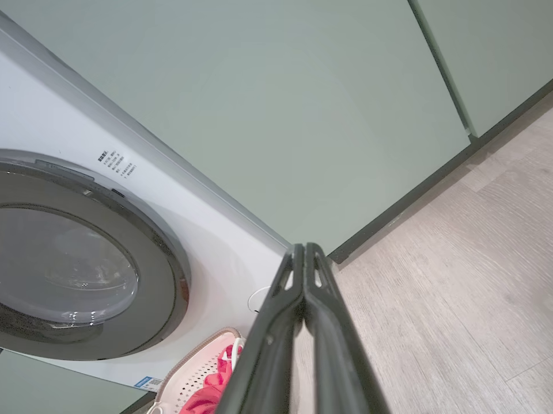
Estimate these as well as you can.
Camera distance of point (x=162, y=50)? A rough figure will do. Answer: 42 cm
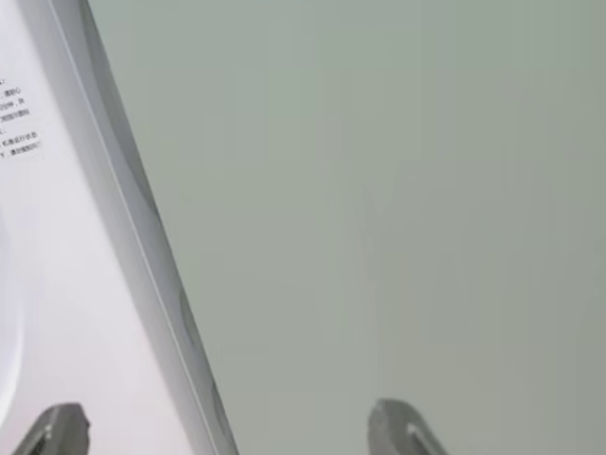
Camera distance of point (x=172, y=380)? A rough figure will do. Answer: 53 cm
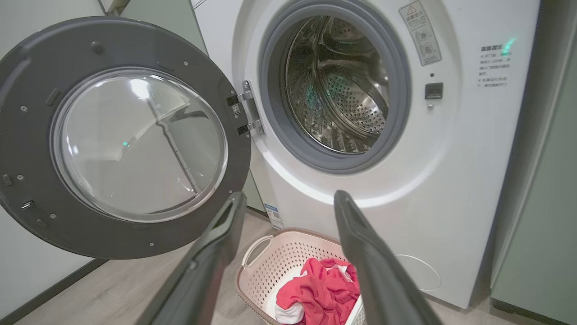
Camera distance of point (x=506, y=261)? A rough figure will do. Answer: 37 cm
